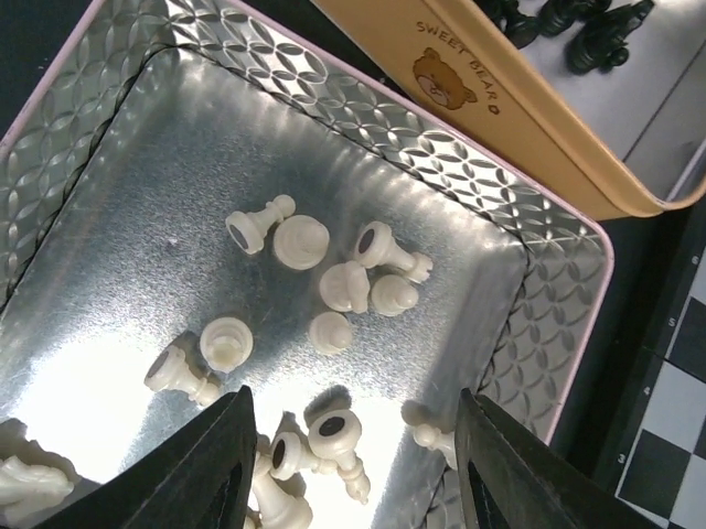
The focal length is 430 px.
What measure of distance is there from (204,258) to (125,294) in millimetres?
29

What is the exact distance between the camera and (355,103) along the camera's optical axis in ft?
0.456

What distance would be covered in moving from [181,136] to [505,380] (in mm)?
152

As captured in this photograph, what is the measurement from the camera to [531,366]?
6.24 inches

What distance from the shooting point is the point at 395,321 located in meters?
0.173

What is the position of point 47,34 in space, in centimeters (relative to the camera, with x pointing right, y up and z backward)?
(-10.5, 8.0, -14.6)

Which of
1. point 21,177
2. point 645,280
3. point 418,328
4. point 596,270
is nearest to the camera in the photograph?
point 21,177

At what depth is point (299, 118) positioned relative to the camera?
16.4 centimetres

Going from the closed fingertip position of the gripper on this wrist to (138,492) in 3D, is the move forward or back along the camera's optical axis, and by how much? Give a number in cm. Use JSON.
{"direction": "back", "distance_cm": 4.1}

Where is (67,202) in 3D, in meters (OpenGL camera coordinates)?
(-0.095, 0.022, -0.143)

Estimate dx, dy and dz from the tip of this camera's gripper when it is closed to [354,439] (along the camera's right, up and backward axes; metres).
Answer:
(0.000, -0.027, -0.056)

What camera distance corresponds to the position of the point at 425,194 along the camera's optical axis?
0.177m

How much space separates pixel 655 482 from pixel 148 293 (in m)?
0.225

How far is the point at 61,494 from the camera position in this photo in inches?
5.38

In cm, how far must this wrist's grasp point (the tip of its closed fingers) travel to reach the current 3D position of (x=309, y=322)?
7.1

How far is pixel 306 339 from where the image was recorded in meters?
0.163

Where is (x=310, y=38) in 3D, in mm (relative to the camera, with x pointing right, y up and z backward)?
(-17, 91, -170)

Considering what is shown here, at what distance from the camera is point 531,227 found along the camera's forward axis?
0.170 meters

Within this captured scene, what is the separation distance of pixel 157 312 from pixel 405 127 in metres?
0.105

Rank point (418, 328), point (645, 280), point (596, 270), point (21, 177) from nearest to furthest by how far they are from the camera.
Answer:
point (21, 177), point (596, 270), point (418, 328), point (645, 280)

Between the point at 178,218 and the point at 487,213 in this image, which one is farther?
the point at 487,213

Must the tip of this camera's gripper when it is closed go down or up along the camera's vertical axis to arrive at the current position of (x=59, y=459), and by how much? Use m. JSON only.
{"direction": "down", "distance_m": 0.029}

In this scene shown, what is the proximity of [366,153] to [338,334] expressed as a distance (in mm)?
71

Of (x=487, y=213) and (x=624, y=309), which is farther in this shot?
(x=624, y=309)

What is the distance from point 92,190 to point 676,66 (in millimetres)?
272

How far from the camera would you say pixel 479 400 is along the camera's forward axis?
0.276 feet

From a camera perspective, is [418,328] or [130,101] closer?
[130,101]
